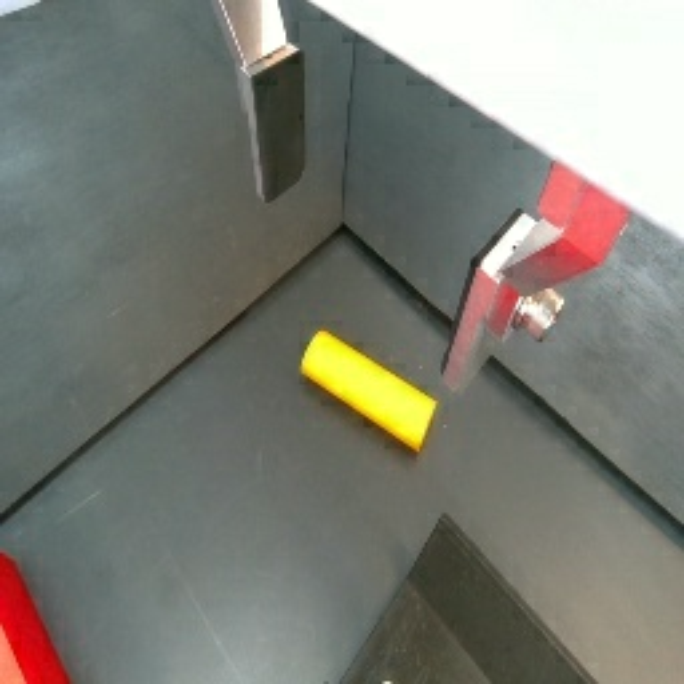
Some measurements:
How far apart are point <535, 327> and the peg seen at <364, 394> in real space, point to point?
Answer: 19.6 cm
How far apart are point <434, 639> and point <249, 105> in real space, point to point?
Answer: 23.5 cm
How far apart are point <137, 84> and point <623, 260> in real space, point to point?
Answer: 36.6 cm
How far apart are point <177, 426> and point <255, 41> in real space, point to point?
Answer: 23.1 cm
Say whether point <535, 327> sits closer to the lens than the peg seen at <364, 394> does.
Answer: Yes
